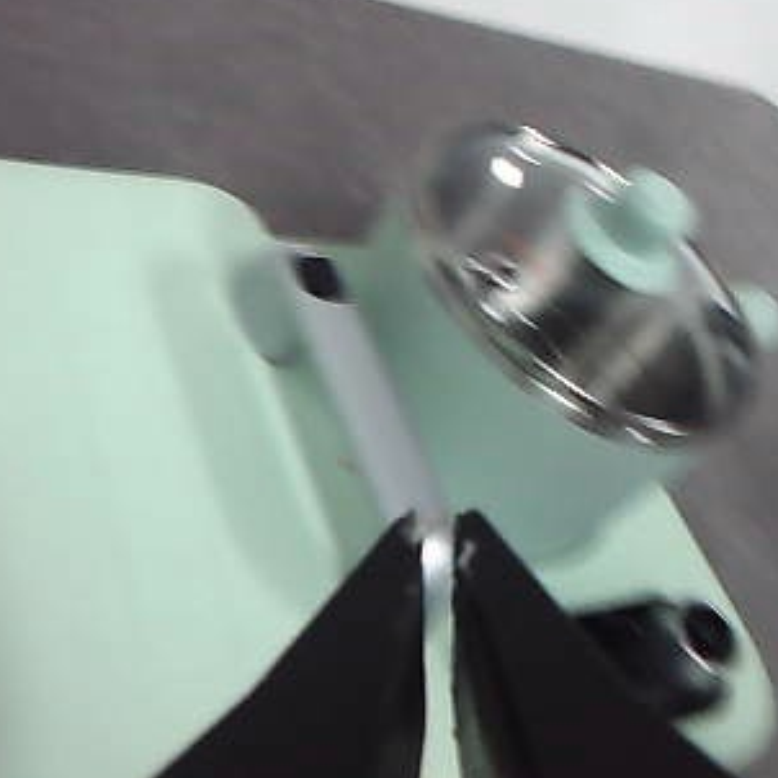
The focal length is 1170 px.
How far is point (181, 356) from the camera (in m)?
0.384
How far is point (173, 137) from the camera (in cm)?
61.0
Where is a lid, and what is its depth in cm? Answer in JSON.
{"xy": [565, 258], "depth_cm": 42.9}
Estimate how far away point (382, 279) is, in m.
0.424
